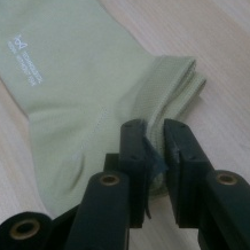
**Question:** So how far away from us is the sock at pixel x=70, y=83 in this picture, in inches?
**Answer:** 6 inches

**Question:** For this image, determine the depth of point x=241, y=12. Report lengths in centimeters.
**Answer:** 15 centimeters

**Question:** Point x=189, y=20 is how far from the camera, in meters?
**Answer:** 0.15 meters

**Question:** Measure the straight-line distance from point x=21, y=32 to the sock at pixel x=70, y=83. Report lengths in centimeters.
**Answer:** 6 centimeters

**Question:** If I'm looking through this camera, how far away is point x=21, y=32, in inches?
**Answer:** 7 inches

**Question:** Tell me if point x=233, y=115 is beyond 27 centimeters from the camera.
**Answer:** nope

